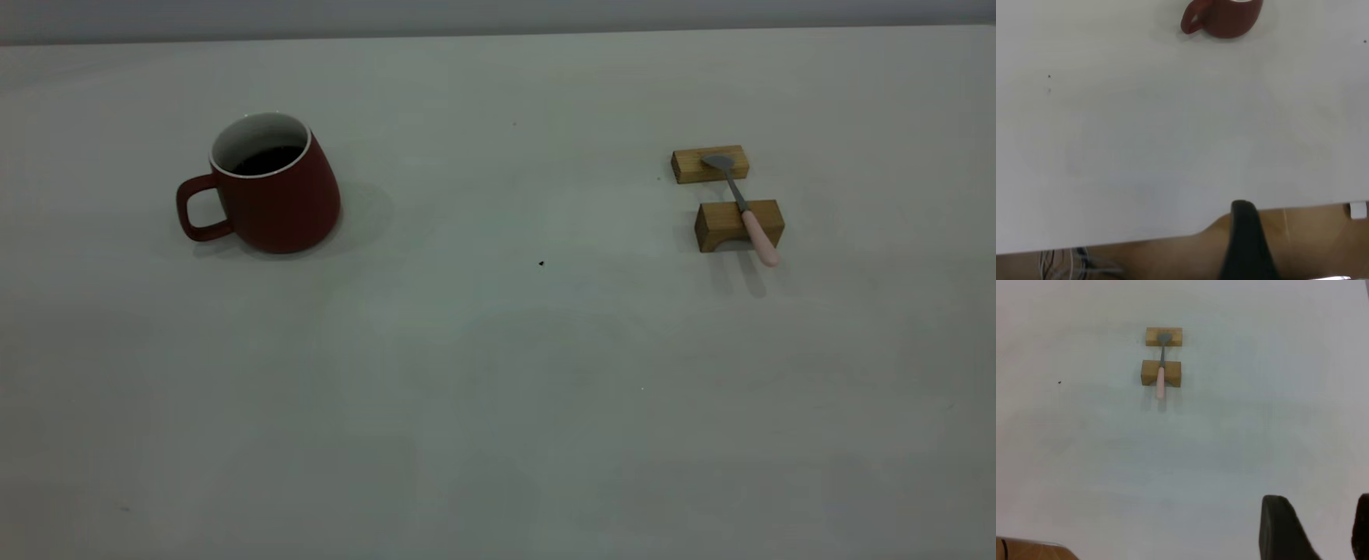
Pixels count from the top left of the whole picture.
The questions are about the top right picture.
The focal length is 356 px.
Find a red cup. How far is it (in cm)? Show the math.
Pixel: (1226, 18)
Opposite edges: (1182, 19), (1256, 19)
Span in the image = 1256 − 1182 = 74 px
Physical span ≈ 11.0 cm
Depth = focal length × physical span / span in the image = 356 × 11.0 / 74 = 52.9 cm
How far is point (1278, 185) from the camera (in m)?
0.496
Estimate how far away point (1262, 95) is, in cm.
52.9
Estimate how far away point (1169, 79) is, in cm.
52.3
